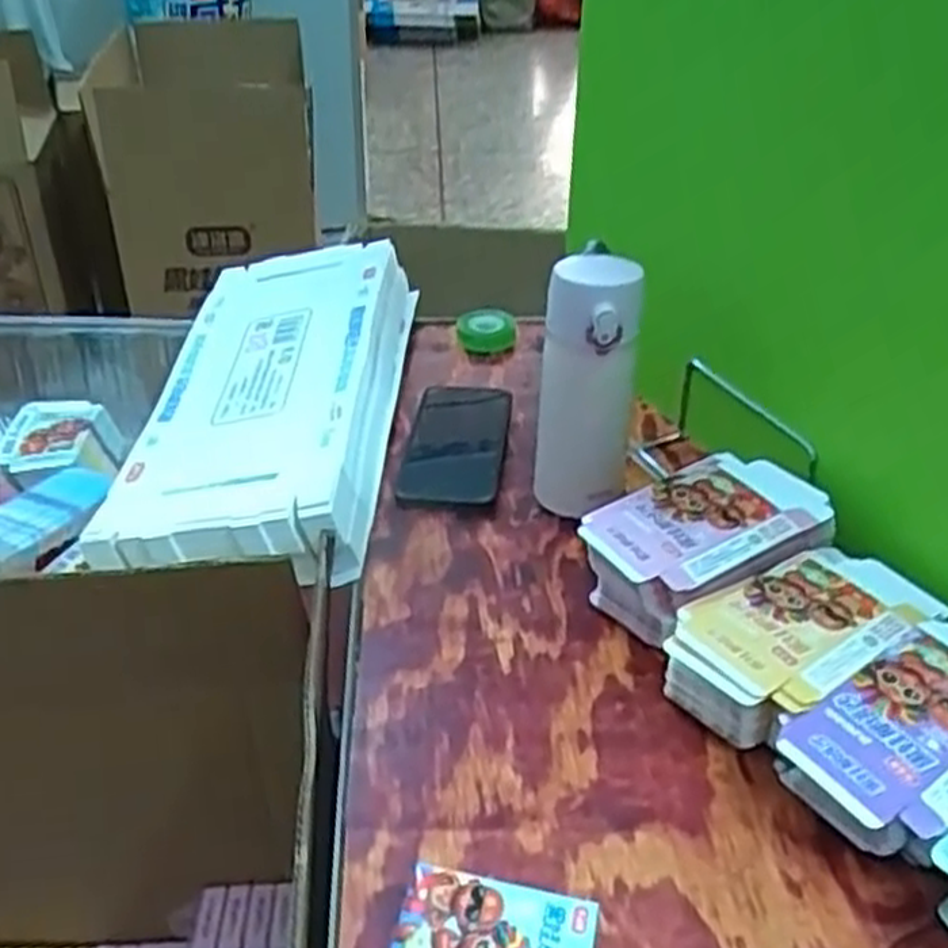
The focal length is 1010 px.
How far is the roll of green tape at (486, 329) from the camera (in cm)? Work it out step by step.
Edge pixels: (456, 332), (517, 332)
Physical size parallel to the image plane ~ 6.0 cm
Size in the image = 517 - 456 = 61 px
Depth = focal length * physical size / size in the image = 1010 * 6.0 / 61 = 99.3 cm
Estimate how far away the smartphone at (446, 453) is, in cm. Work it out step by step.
Edge pixels: (453, 386), (453, 506)
Physical size parallel to the image plane ~ 9.9 cm
Size in the image = 506 - 386 = 120 px
Depth = focal length * physical size / size in the image = 1010 * 9.9 / 120 = 83.3 cm
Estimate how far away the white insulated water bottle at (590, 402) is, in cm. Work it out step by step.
Edge pixels: (601, 254), (574, 520)
Physical size parallel to the image plane ~ 19.2 cm
Size in the image = sqrt((601 - 574)**2 + (520 - 254)**2) = 267 px
Depth = focal length * physical size / size in the image = 1010 * 19.2 / 267 = 72.6 cm
